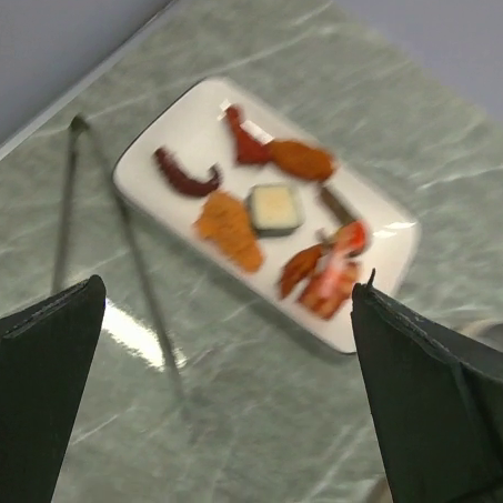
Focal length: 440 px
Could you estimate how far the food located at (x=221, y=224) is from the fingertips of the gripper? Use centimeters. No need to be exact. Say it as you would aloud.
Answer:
nineteen centimetres
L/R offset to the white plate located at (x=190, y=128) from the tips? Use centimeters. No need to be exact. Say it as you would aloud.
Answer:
left by four centimetres
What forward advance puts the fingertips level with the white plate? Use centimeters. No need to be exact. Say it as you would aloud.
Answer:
twenty-four centimetres
